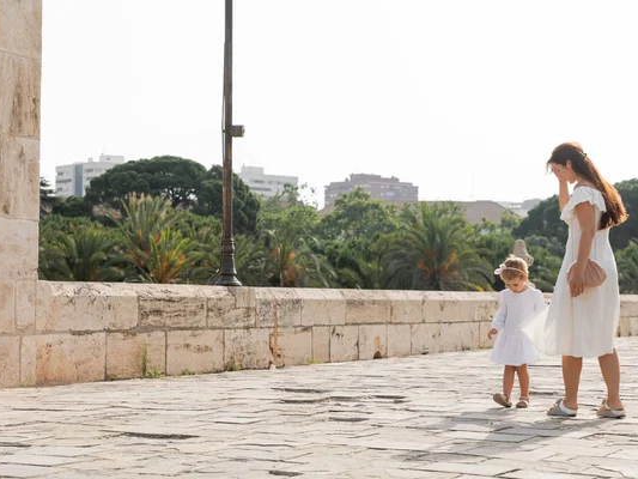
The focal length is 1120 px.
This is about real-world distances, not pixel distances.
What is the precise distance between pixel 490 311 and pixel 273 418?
10352 millimetres

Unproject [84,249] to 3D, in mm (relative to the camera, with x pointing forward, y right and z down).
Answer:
(23008, -4810, 209)

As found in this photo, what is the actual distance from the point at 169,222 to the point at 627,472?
20103 millimetres

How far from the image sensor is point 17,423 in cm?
611

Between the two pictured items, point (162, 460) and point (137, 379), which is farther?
point (137, 379)

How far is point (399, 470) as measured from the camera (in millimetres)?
4443

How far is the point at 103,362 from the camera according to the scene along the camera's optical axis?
9288mm

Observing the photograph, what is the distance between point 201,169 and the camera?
259 feet

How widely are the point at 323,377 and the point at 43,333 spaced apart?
7.97 ft

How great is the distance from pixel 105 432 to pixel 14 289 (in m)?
3.24

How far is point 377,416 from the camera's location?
6478 mm

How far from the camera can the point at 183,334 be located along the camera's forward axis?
10198 millimetres

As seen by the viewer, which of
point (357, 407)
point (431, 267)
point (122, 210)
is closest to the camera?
point (357, 407)

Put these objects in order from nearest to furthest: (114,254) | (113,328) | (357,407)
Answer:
(357,407), (113,328), (114,254)

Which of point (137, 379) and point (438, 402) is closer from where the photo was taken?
point (438, 402)

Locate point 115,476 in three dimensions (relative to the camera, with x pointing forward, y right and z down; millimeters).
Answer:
(4311, -782, 908)

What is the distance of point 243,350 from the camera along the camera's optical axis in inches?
432

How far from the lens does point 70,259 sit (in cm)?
2290

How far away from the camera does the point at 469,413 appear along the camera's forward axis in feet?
22.0

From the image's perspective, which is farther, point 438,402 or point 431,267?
point 431,267

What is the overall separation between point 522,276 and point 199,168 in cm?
7221

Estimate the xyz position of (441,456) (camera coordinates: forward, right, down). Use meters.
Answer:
(4.81, 0.52, 0.93)

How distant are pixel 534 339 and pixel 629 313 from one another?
16786 millimetres
